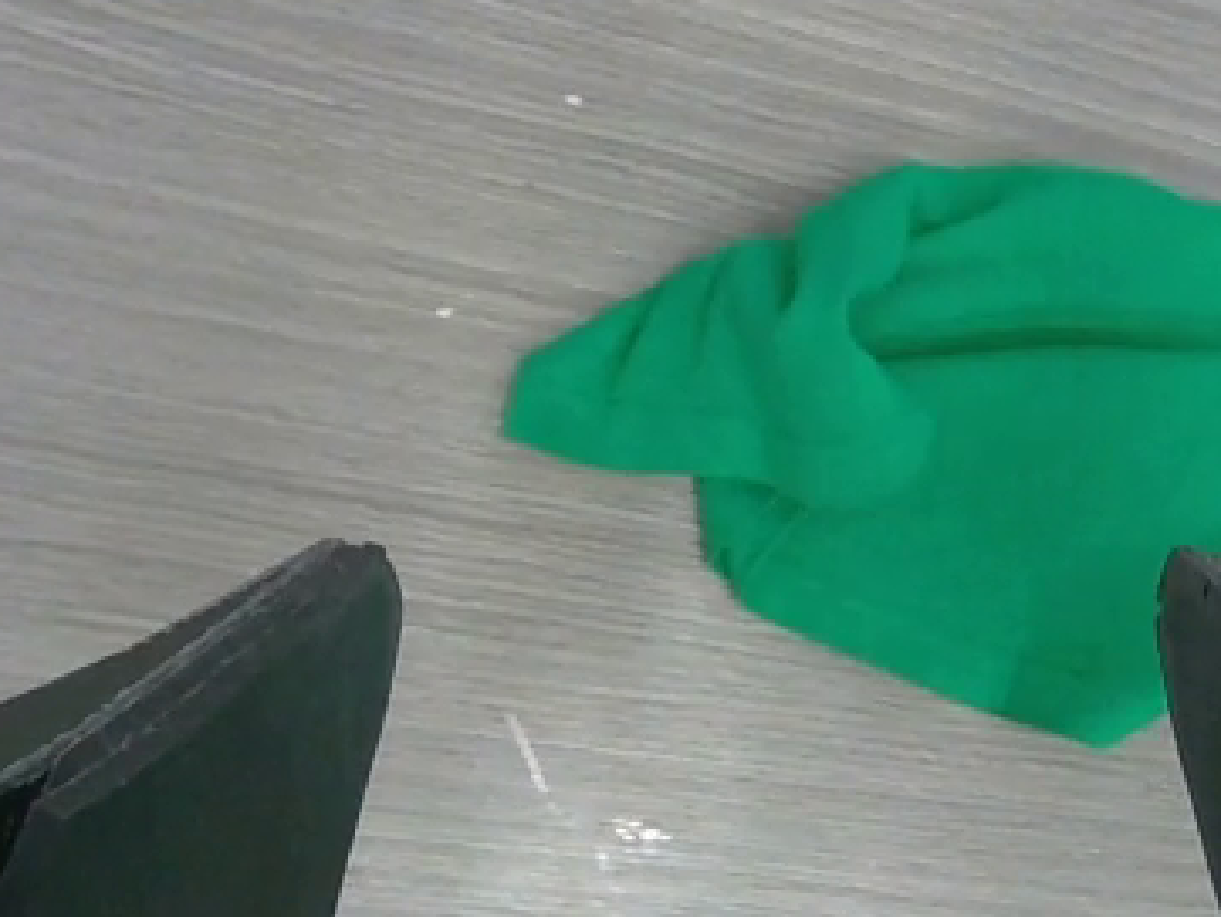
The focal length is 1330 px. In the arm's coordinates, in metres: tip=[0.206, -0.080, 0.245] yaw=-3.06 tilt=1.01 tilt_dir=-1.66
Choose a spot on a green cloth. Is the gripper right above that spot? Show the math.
Green cloth: at (955, 407)
Spot straight below the gripper: (555, 564)
Offset right in the picture ≈ 0.117 m
Offset up in the picture ≈ 0.048 m
Picture right, in the arm's axes = (cos(yaw), sin(yaw)) = (cos(-3.06), sin(-3.06)) = (-0.997, -0.082)
Picture up, in the arm's axes = (-sin(yaw), cos(yaw)) = (0.082, -0.997)
Move = offset right × picture right + offset up × picture up = 0.117 × (-0.997, -0.082) + 0.048 × (0.082, -0.997) = (-0.113, -0.057) m
New position = tip + move = (0.206, -0.080) + (-0.113, -0.057) = (0.093, -0.137) m
Distance to move = √((-0.113)² + (-0.057)²) = 0.127 m
Lined up (within 0.02 m)? 0.127 ≥ 0.02, so no
